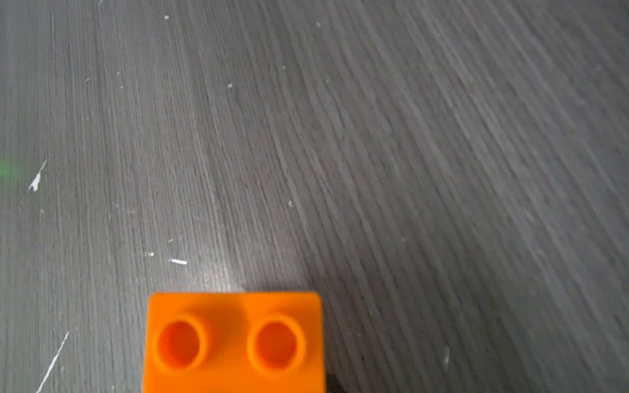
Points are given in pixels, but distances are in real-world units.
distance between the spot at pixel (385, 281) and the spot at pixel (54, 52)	10.3 inches.
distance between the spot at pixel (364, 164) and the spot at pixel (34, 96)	9.3 inches.
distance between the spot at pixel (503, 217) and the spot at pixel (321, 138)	2.5 inches.
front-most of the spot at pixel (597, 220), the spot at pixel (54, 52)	The spot at pixel (597, 220).
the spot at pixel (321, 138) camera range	5.2 inches.
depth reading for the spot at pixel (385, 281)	4.5 inches.
